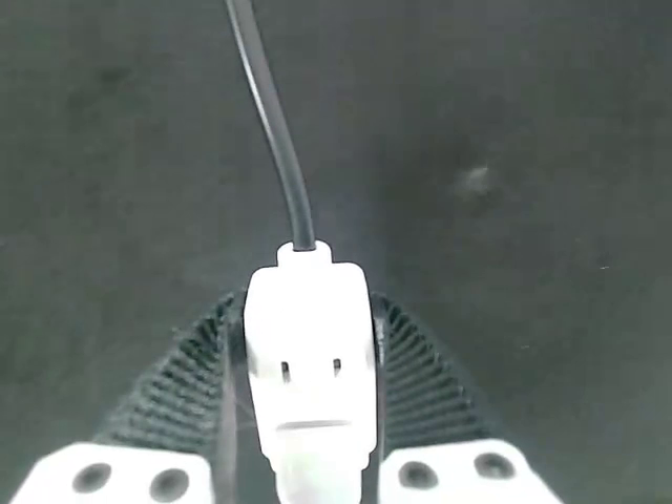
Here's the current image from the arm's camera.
- Could you estimate how far the spot at (40, 19) is from the camera?
Options: 6.1 inches | 24.4 inches | 48.7 inches | 12.2 inches
- 6.1 inches
- How far back from the lens is the white plug at pixel (306, 345)?
Options: 4.4 inches | 2.9 inches | 6.7 inches
- 4.4 inches
- Give me the depth of the spot at (552, 281).
Options: 14.3 inches | 7.9 inches | 4.3 inches
- 7.9 inches
- Which is at a greater distance from the camera, the spot at (569, 463) or the spot at (391, 252)?
Options: the spot at (569, 463) | the spot at (391, 252)
- the spot at (569, 463)
